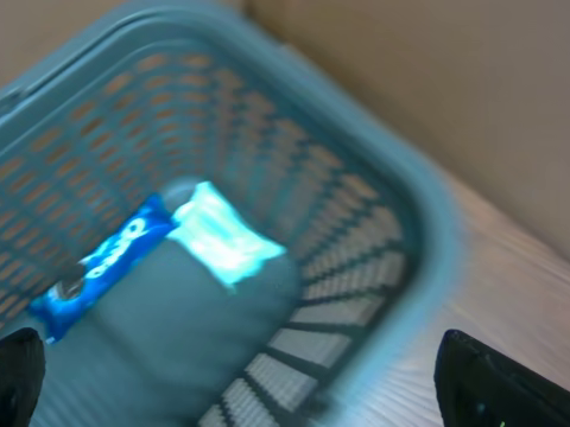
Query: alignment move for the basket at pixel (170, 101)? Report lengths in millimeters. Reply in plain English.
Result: Shift 65 mm left and 4 mm up.
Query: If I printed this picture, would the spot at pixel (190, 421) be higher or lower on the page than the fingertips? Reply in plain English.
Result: In the picture, the spot at pixel (190, 421) appears lower than the fingertips.
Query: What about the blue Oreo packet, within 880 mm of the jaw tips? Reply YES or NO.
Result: YES.
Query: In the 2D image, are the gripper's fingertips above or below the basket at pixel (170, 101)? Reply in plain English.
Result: In the 2D image, the gripper's fingertips are below the basket at pixel (170, 101).
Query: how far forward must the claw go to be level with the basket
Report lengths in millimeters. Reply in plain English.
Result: It's 327 mm.
